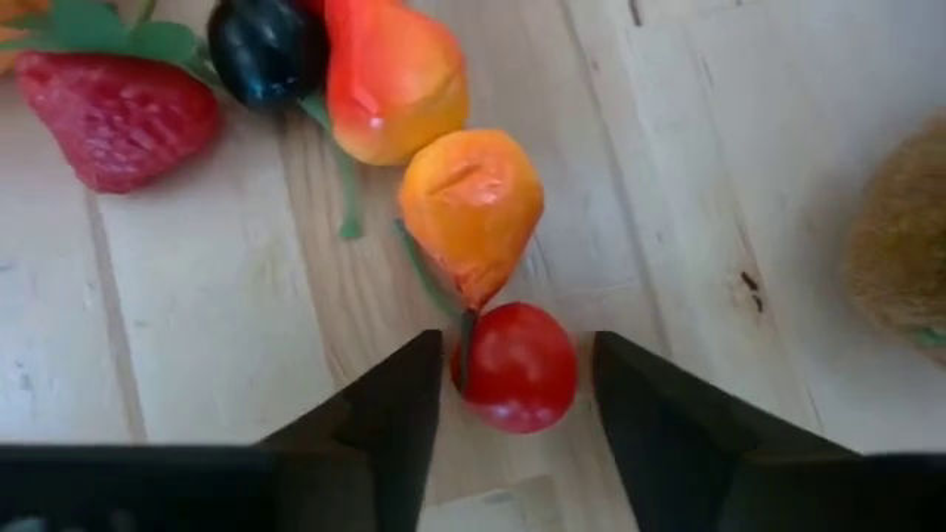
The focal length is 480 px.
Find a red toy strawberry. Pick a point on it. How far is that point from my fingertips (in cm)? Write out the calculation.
Where the fingertips would meet: pixel (520, 350), depth ~ 10.9 cm
Red toy strawberry: pixel (120, 98), depth ~ 8.9 cm
Ahead = object depth - fingertip depth = 8.9 - 10.9 = -2.0 cm
Right of the fingertips ~ -7.7 cm
Down from the fingertips ~ -5.0 cm
Straight-line distance = sqrt(ahead**2 + right**2 + down**2) = sqrt((-2.0)**2 + (-7.7)**2 + (-5.0)**2) = 9.4 cm
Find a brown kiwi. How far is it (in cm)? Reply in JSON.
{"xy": [895, 259], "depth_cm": 9.2}
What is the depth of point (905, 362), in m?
0.114
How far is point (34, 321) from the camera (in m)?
0.109
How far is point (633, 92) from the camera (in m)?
0.118
